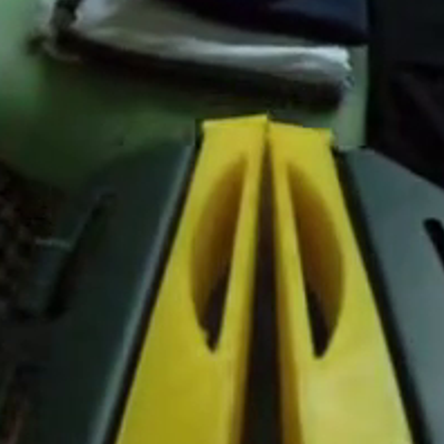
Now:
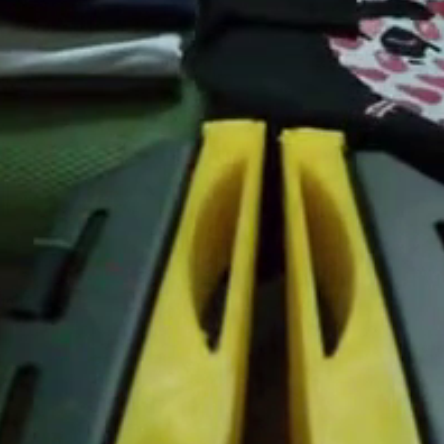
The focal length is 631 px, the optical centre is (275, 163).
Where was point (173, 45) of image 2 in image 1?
[342, 59]
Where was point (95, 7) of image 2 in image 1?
[274, 11]
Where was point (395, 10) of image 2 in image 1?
out of view
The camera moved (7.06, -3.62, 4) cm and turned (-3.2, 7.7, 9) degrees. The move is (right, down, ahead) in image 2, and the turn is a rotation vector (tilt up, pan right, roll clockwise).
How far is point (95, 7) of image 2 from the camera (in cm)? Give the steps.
Same point in image 1: (274, 11)
Lens distortion: too large to triangulate
Estimated depth ~ 67.4 cm
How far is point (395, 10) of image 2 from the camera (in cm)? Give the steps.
Same point in image 1: out of view, so can't triangulate
Estimated depth ~ 82.8 cm
